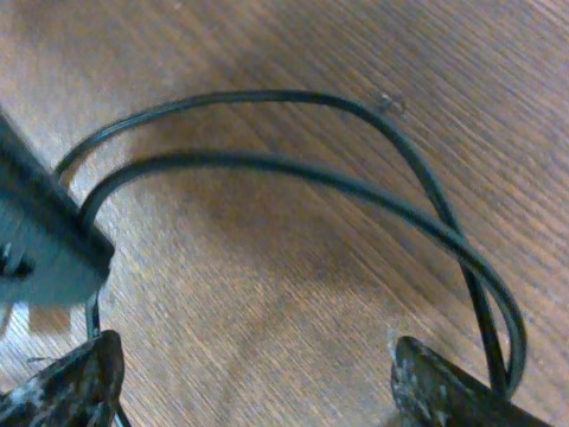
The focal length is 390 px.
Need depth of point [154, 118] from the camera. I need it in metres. around 0.151 m
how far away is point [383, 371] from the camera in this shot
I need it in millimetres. around 129 mm
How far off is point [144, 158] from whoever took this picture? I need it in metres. around 0.149 m
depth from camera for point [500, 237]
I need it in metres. around 0.131 m
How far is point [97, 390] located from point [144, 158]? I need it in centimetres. around 9.3 cm
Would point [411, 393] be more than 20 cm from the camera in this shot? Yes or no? no
